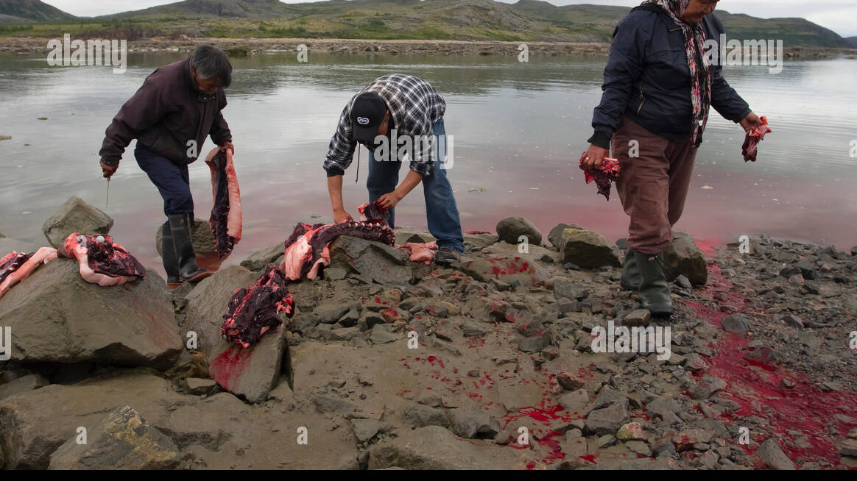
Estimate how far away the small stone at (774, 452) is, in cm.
315.6
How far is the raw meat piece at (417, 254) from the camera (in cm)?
577.3
